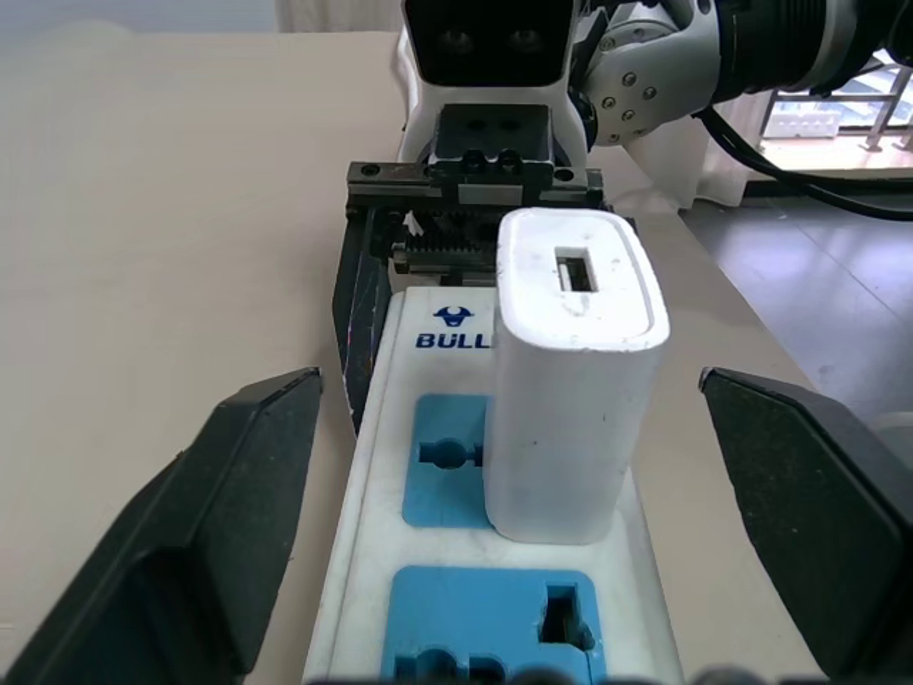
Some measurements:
Measured across, the white charger comes to 0.023 metres.
The longest visible dimension of the white charger is 0.061 metres.
Along the camera's viewing axis, the white charger is 0.081 metres out.
